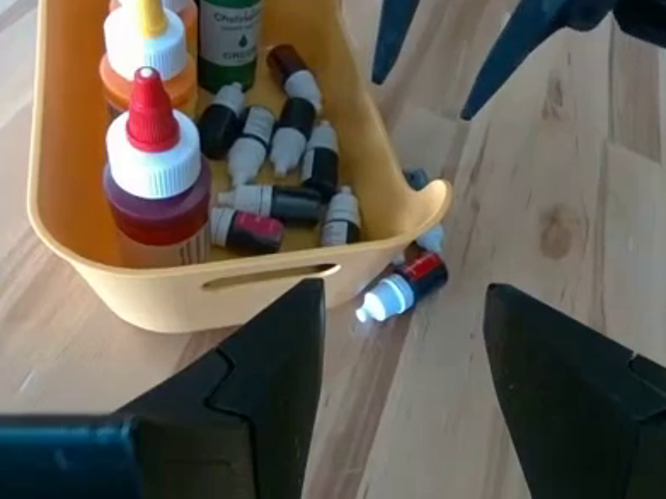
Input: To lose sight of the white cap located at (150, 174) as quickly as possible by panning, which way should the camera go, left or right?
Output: right
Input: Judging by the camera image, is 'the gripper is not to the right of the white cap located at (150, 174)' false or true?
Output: false
